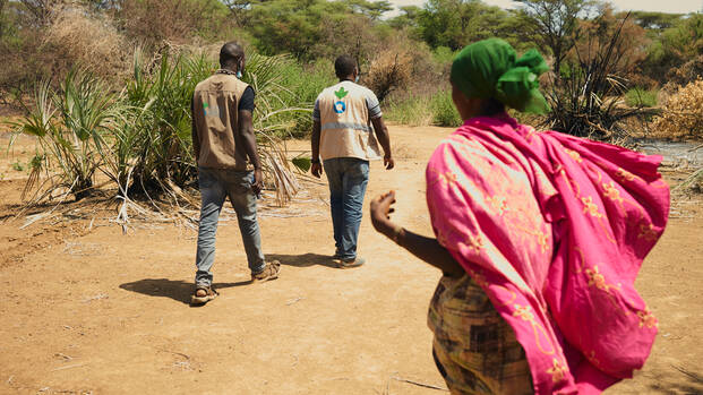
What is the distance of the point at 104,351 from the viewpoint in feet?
11.8

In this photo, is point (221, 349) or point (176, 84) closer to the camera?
point (221, 349)

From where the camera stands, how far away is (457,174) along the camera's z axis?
1632 millimetres

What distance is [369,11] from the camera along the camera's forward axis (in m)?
46.8

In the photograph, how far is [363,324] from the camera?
4039mm

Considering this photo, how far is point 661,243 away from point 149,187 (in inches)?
225

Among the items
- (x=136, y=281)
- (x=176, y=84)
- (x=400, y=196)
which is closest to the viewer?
(x=136, y=281)

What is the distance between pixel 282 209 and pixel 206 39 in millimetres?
14348

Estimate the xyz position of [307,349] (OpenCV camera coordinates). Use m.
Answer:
(-0.27, 0.93, 3.66)

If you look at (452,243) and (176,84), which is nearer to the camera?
(452,243)

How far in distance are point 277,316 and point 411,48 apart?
2408cm

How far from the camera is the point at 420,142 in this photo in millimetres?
14445

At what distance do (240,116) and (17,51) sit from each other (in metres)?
17.9

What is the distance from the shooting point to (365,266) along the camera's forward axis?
5.29 metres

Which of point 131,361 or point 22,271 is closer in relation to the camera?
point 131,361

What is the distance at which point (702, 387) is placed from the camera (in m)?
3.15

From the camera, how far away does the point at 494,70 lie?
5.69 ft

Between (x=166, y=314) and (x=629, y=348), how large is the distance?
3.33 metres

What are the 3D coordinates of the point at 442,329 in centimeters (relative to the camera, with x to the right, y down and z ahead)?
(28, 40, 181)

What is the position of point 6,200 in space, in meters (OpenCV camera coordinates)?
(-4.55, 0.04, 7.82)

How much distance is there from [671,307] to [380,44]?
24.4 m

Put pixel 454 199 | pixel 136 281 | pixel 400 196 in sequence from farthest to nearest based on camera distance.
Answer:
pixel 400 196, pixel 136 281, pixel 454 199

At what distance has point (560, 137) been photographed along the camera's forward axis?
187 cm
